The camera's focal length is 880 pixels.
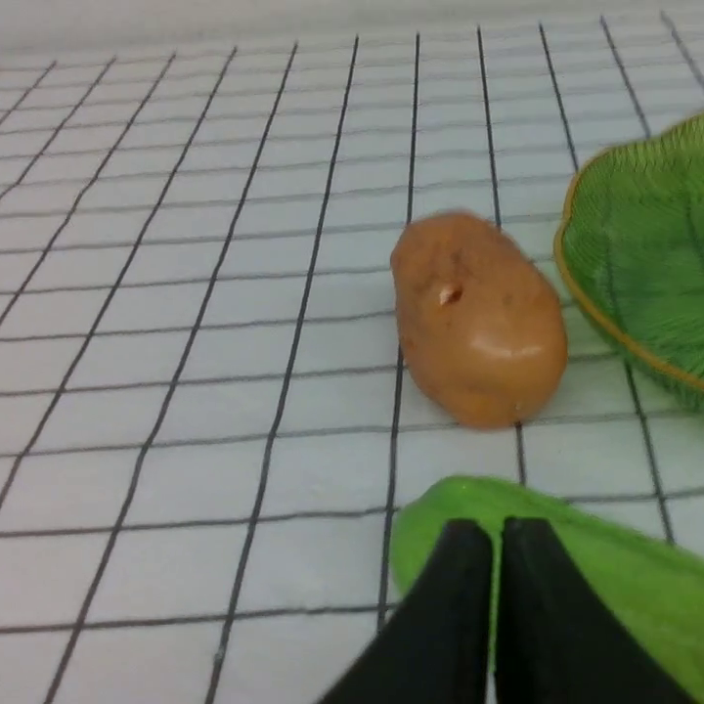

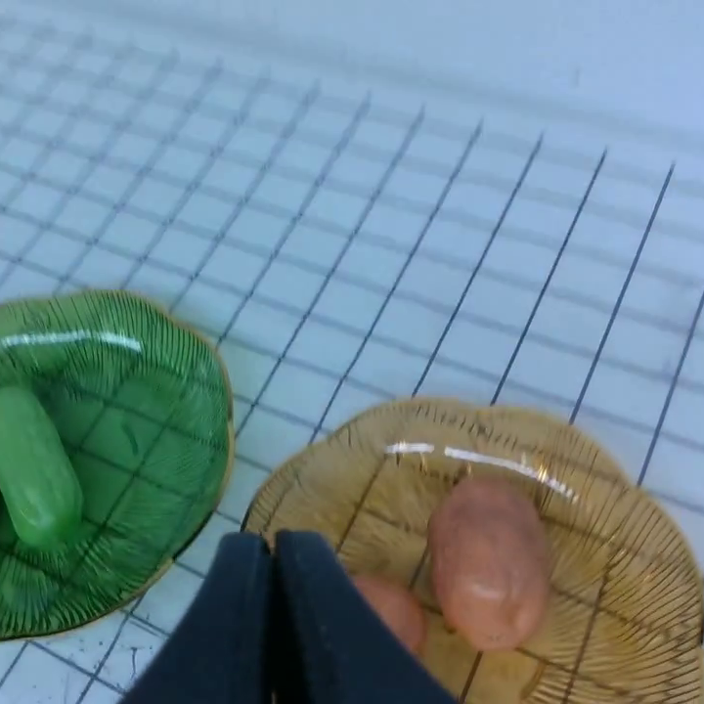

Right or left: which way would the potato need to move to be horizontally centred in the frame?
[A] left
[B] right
[A]
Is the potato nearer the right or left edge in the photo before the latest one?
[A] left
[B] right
[B]
